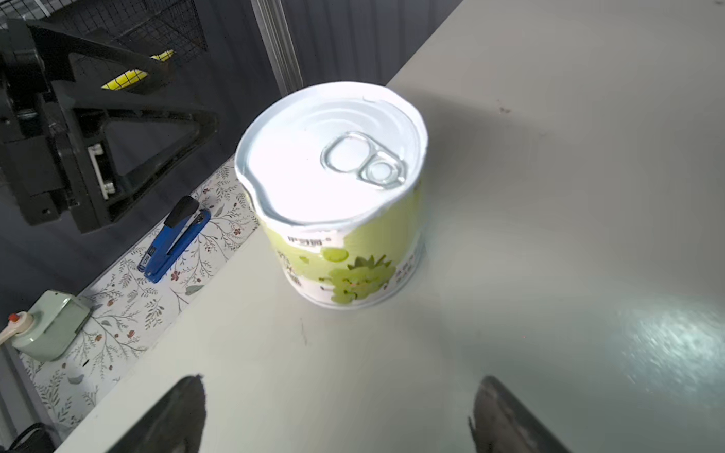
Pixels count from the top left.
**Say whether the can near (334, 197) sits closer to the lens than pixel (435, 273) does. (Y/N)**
Y

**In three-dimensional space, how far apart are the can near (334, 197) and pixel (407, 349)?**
Around 7.1 cm, point to point.

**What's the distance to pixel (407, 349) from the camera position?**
About 15.1 cm from the camera.

